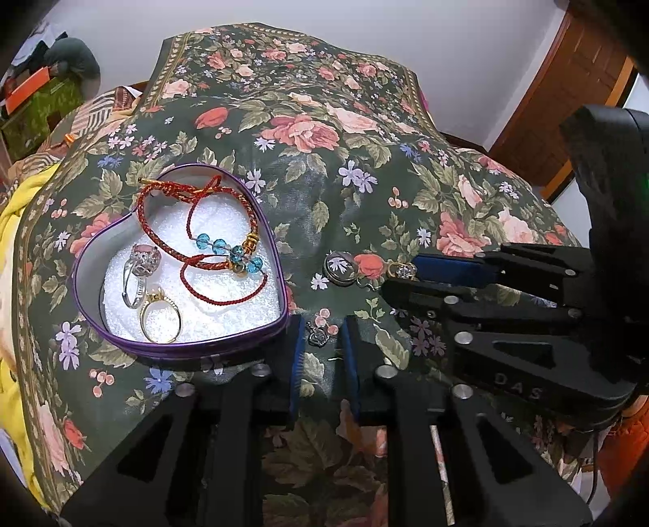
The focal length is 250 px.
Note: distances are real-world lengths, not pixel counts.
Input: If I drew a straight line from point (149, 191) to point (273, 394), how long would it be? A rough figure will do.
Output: 11 centimeters
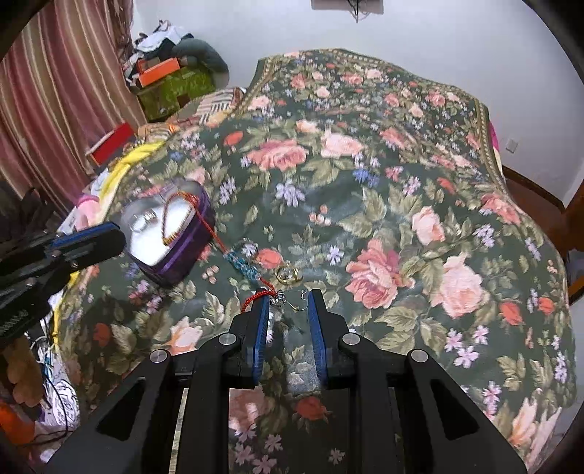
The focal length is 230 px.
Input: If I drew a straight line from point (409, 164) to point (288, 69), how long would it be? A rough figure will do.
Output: 52 centimeters
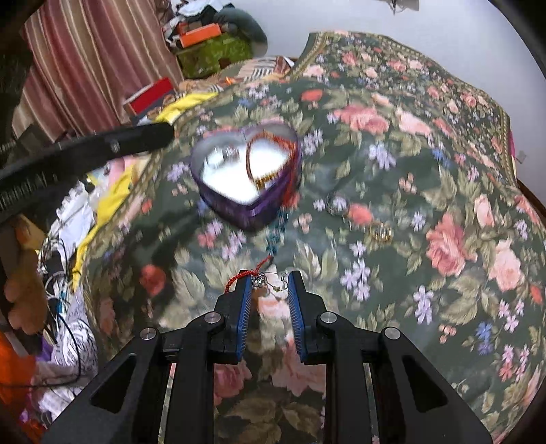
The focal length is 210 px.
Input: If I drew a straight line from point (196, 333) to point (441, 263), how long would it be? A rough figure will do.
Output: 18 centimeters
